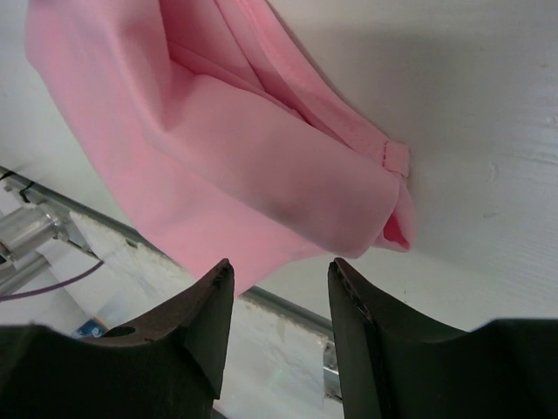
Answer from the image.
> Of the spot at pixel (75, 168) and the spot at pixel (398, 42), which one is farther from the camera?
spot at pixel (75, 168)
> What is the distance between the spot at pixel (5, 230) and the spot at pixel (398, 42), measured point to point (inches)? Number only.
23.2
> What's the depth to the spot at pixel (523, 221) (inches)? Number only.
5.7
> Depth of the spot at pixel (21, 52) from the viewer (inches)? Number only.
11.5
